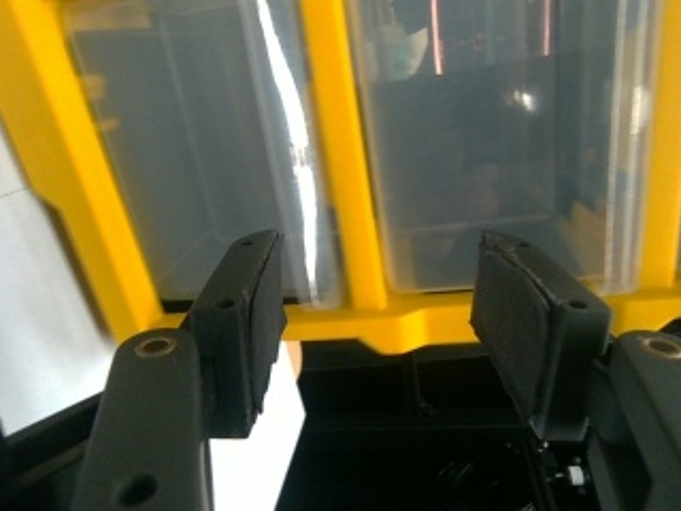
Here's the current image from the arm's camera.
- Compute the depth of the point at (x=5, y=288) in camera coordinates. (Unit: inches)
- Approximately 6.0 inches.
- Can you measure the point at (x=5, y=288) to the point at (x=609, y=54), in inches?
- Approximately 7.9 inches.
- what depth is the point at (x=601, y=252) at
(Unit: inches)
- Approximately 5.8 inches.
- Is the point at (x=162, y=243) more in the foreground than the point at (x=26, y=439)? (Y/N)
- N.
- the depth at the point at (x=96, y=458), in inches?
- Approximately 2.0 inches.
- Assess if the point at (x=609, y=54) is at a larger distance from the camera than the point at (x=335, y=331). (Y/N)
- N.
- distance the point at (x=26, y=439) and the point at (x=335, y=331)
(Unit: inches)
- Approximately 4.5 inches.
- how far is the point at (x=162, y=243) from the point at (x=601, y=252) in real life
(Unit: inches)
- Approximately 6.1 inches.
